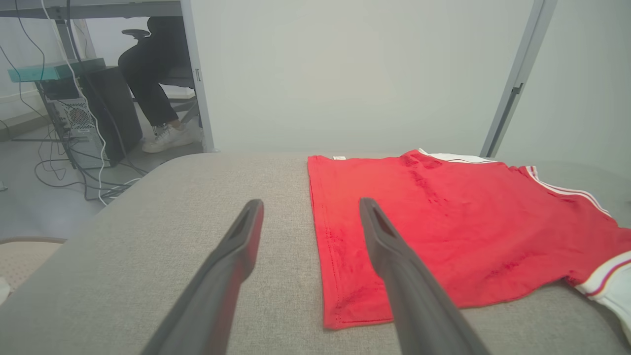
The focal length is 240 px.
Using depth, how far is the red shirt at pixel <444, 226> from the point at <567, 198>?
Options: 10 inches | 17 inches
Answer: 10 inches
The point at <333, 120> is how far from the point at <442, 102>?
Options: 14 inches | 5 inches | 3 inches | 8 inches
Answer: 14 inches
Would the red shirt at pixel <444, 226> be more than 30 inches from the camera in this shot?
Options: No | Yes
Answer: No
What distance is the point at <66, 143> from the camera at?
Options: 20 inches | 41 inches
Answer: 41 inches
